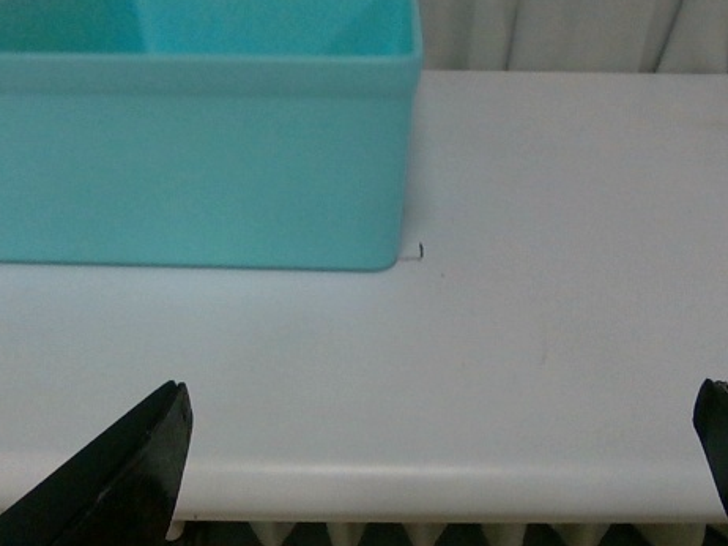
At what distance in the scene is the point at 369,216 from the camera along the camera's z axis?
1.020ft

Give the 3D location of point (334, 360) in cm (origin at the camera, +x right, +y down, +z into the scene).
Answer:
(-1.3, 3.9, 28.4)

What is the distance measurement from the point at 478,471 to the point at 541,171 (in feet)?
0.955

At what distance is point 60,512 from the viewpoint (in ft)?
0.234

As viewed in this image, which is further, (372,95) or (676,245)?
(676,245)

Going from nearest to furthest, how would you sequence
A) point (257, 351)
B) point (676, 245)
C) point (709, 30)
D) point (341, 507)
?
point (341, 507), point (257, 351), point (676, 245), point (709, 30)

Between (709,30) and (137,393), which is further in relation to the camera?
(709,30)

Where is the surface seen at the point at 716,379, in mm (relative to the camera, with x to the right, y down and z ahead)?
(158, 48, 278)

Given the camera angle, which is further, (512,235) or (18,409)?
(512,235)

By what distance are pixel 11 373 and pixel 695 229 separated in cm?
38.9

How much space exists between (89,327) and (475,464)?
0.626 feet

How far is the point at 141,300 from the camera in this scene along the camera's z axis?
0.319 m

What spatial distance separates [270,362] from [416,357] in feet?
0.216

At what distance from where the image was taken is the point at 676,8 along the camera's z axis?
0.585 meters

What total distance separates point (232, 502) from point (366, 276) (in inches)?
5.40

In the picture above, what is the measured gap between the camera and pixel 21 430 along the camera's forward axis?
254 millimetres

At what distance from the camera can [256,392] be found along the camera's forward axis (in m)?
0.269

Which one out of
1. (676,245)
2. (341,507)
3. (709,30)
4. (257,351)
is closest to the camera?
(341,507)

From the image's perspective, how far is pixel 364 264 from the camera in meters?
0.332

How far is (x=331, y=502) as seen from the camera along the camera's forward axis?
0.238 metres

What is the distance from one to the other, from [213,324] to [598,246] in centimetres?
22.3

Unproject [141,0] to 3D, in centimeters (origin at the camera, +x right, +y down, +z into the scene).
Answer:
(-18.7, -22.8, 52.3)

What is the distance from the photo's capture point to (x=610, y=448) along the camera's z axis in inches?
9.61
